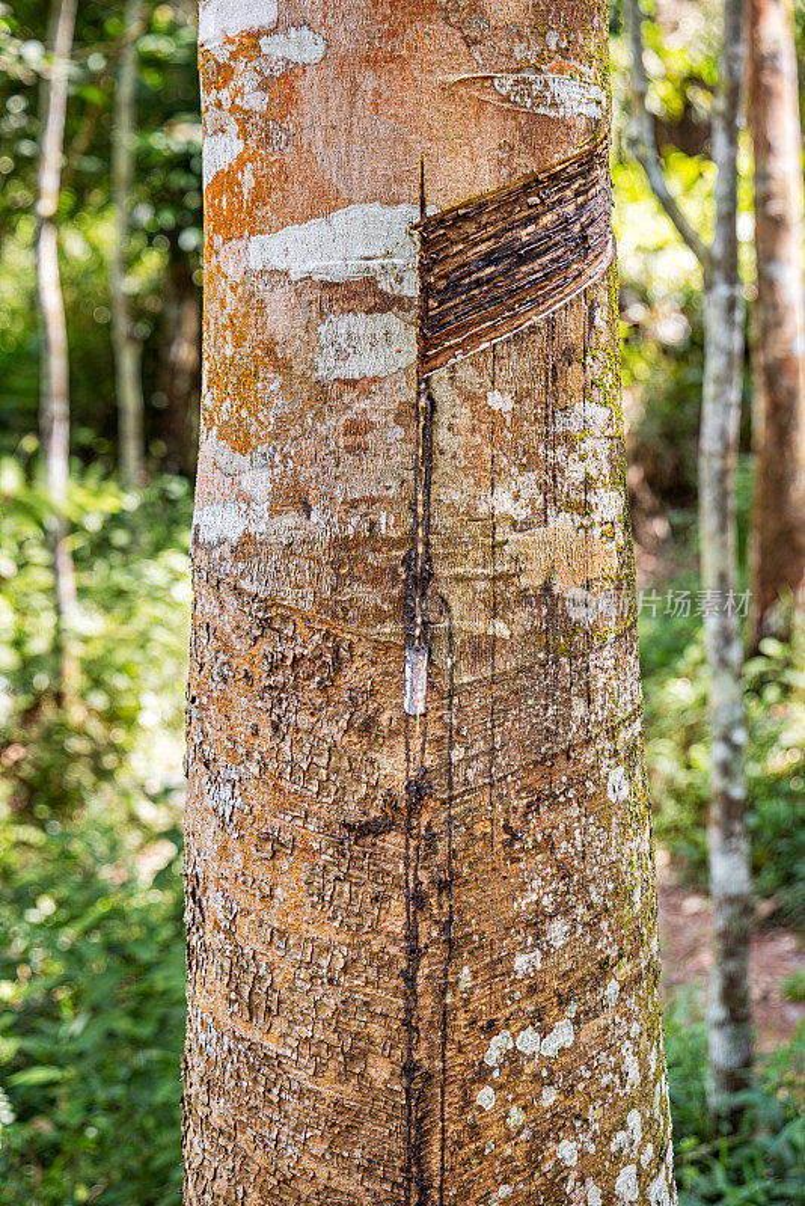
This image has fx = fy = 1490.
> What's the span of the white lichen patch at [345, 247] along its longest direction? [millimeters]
about 90 mm
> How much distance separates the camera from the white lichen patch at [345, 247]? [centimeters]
about 79.6 cm
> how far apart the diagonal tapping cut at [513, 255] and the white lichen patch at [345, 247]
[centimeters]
about 9.3 cm
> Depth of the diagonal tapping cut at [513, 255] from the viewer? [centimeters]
about 81.6 cm
